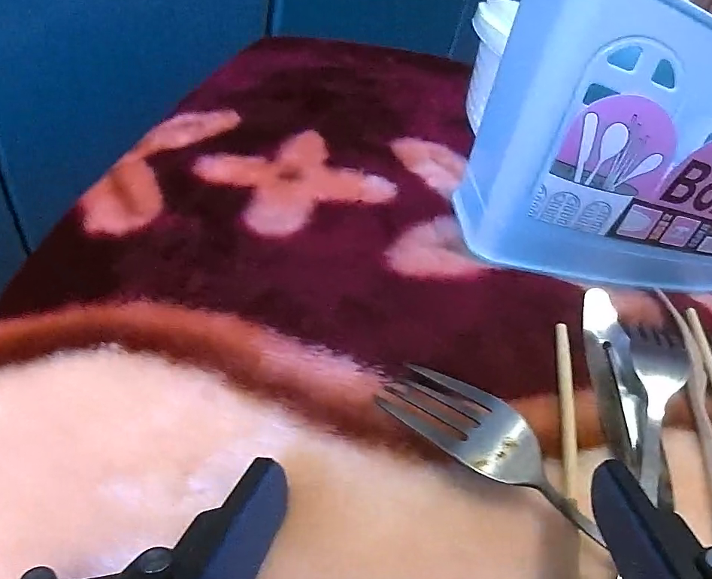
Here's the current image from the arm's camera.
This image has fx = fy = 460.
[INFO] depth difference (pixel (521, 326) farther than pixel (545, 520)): 5.5 centimetres.
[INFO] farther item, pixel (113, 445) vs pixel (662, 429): Pixel (662, 429).
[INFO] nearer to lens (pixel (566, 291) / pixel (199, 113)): Pixel (566, 291).
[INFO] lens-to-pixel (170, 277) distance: 16.4 centimetres.
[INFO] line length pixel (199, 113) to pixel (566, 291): 24.3 centimetres.
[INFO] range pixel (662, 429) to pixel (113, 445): 18.4 centimetres.
